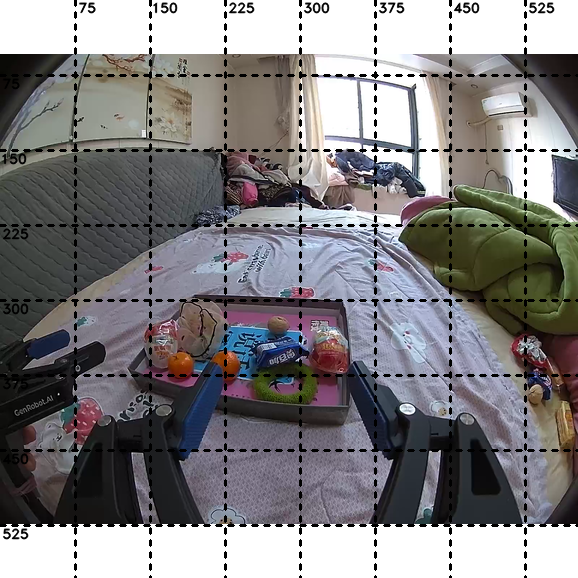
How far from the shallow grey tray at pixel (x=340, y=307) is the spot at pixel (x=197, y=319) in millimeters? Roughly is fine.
Approximately 244mm.
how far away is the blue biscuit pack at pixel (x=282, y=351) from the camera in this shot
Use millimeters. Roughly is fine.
Approximately 267mm.
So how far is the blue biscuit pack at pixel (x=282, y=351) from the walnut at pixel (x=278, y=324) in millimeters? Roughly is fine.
Approximately 84mm.
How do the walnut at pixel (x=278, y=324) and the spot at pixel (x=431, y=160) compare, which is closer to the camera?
The walnut at pixel (x=278, y=324).
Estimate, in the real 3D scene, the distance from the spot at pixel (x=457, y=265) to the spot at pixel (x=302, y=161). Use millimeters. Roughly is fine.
Approximately 2176mm.
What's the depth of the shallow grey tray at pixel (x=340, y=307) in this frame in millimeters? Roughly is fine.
Approximately 388mm.
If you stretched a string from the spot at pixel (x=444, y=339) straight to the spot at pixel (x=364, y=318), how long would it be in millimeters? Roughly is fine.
Approximately 156mm.
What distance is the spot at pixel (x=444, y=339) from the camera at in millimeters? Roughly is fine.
Approximately 312mm.
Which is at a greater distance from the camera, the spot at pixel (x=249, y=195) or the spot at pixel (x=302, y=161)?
The spot at pixel (x=302, y=161).
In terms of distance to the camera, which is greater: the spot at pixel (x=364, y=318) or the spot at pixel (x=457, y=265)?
The spot at pixel (x=457, y=265).
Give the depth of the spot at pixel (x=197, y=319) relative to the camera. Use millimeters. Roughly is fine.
Approximately 339mm.
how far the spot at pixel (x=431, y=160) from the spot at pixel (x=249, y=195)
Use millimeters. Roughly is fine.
Approximately 2410mm.
